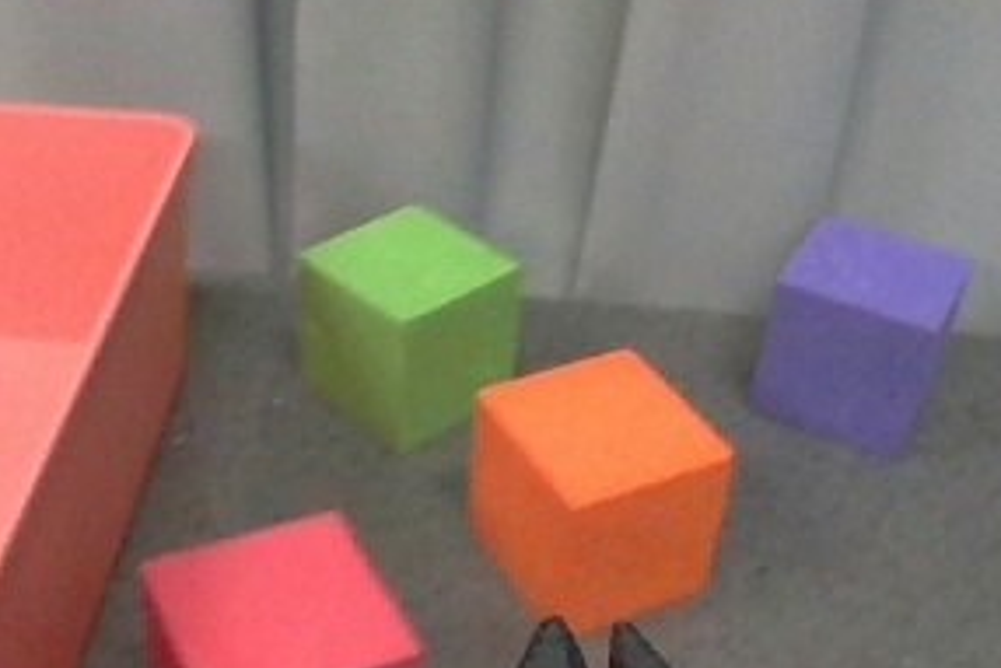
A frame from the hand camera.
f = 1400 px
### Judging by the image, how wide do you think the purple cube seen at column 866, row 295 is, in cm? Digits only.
6

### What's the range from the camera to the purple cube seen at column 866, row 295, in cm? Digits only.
51

